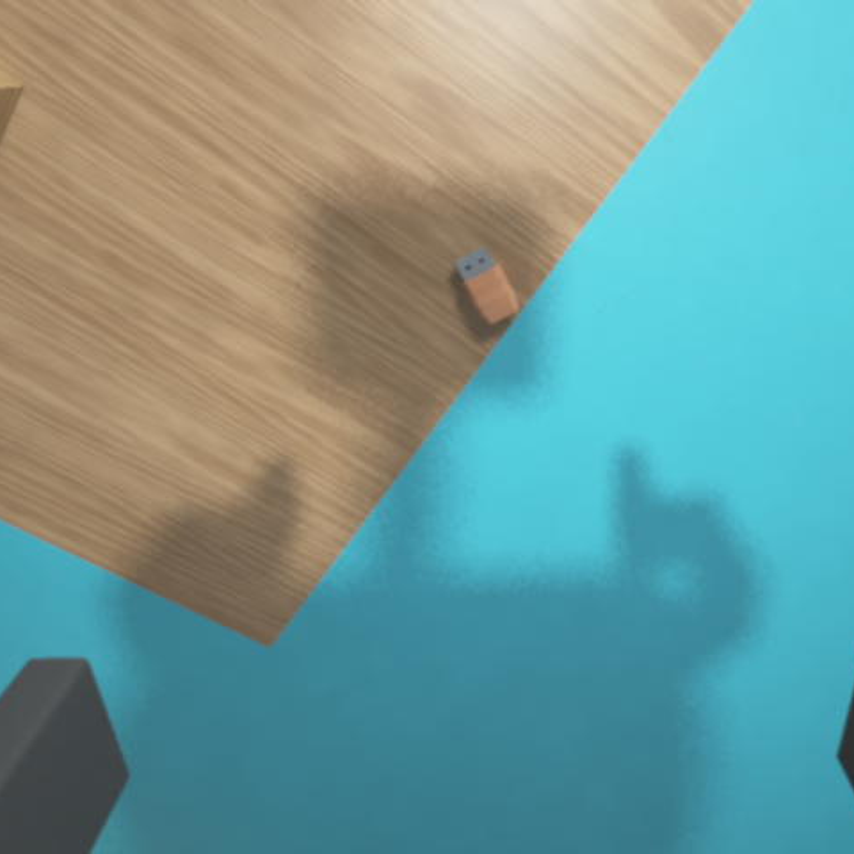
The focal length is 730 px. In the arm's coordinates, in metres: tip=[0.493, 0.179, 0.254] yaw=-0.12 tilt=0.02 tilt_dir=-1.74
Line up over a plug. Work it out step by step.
Plug: at (486, 285)
Going straight down, the gripper lands at: (491, 245)
Offset right in the image: about -0.002 m
Offset up in the image: about -0.014 m
Image right, in the arm's axes = (cos(yaw), sin(yaw)) = (cos(-0.12), sin(-0.12)) = (0.993, -0.120)
Image up, in the arm's axes = (-sin(yaw), cos(yaw)) = (0.120, 0.993)
Move = offset right * image right + offset up * image up = -0.002 * (0.993, -0.120) + (-0.014) * (0.120, 0.993) = (-0.004, -0.014) m
Goal = tip + move = (0.493, 0.179) + (-0.004, -0.014) = (0.489, 0.165) m
Distance to move = sqrt((-0.004)^2 + (-0.014)^2) = 0.015 m
Lined up to begin with (within 0.02 m)? 0.015 < 0.02, so yes
